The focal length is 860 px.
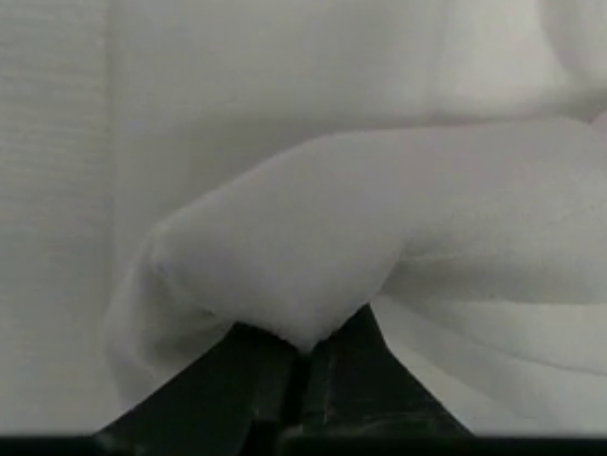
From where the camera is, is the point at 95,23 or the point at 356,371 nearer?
the point at 356,371

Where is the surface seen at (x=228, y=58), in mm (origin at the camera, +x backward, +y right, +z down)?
(-205, -18, -41)

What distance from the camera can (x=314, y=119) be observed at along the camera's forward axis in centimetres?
21.3

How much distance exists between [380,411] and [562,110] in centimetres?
15.1

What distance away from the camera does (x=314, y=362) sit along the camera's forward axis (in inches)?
4.02

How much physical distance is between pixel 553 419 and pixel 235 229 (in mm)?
120

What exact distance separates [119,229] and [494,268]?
0.098m

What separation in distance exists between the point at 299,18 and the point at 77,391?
0.112 meters

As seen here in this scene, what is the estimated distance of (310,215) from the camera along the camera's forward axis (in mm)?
139

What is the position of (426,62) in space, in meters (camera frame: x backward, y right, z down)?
(-0.209, 0.030, -0.041)

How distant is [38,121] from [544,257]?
0.120m

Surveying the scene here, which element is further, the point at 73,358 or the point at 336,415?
the point at 73,358

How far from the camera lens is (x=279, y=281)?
0.131m

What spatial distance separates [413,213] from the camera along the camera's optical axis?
146mm

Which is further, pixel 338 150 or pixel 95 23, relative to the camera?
pixel 95 23

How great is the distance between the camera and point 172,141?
0.690ft

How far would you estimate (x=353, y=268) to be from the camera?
0.452 ft

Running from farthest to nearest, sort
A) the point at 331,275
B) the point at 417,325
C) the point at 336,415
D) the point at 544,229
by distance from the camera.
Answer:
the point at 417,325 > the point at 544,229 > the point at 331,275 > the point at 336,415

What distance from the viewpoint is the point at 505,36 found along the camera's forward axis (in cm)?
21.0

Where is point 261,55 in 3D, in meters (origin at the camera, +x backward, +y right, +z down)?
(-0.206, -0.010, -0.041)

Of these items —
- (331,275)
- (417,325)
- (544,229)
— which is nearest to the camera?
(331,275)

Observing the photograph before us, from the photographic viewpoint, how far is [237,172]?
0.215m

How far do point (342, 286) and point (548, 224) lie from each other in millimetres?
47
